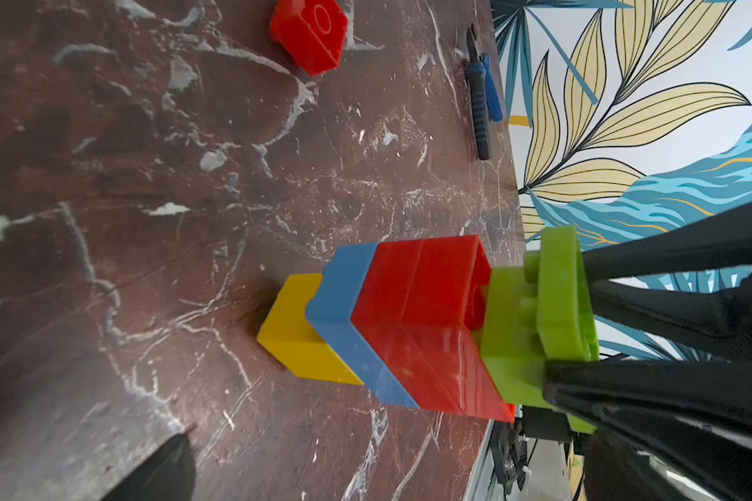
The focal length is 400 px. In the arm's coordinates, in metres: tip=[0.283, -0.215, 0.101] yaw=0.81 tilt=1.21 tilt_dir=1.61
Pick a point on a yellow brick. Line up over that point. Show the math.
Yellow brick: at (286, 335)
Spot straight below the gripper: (168, 415)
Gap right in the picture ≈ 0.034 m
Gap up in the picture ≈ 0.025 m
Picture right, in the arm's axes = (cos(yaw), sin(yaw)) = (cos(0.81), sin(0.81)) = (0.689, 0.724)
Picture up, in the arm's axes = (-sin(yaw), cos(yaw)) = (-0.724, 0.689)
Move = gap right × picture right + gap up × picture up = 0.034 × (0.689, 0.724) + 0.025 × (-0.724, 0.689) = (0.005, 0.042) m
Goal = tip + move = (0.283, -0.215) + (0.005, 0.042) = (0.288, -0.173) m
Distance to move = √(0.005² + 0.042²) = 0.042 m
Lined up before the move (within 0.02 m)? 0.042 ≥ 0.02, so no
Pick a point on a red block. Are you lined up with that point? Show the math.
Red block: at (310, 21)
Spot straight below the gripper: (168, 415)
Gap right in the picture ≈ 0.032 m
Gap up in the picture ≈ 0.163 m
Picture right, in the arm's axes = (cos(yaw), sin(yaw)) = (cos(0.81), sin(0.81)) = (0.689, 0.724)
Picture up, in the arm's axes = (-sin(yaw), cos(yaw)) = (-0.724, 0.689)
Move = gap right × picture right + gap up × picture up = 0.032 × (0.689, 0.724) + 0.163 × (-0.724, 0.689) = (-0.096, 0.135) m
Goal = tip + move = (0.283, -0.215) + (-0.096, 0.135) = (0.187, -0.080) m
Distance to move = √((-0.096)² + 0.135²) = 0.166 m
Lined up (within 0.02 m)? 0.166 ≥ 0.02, so no
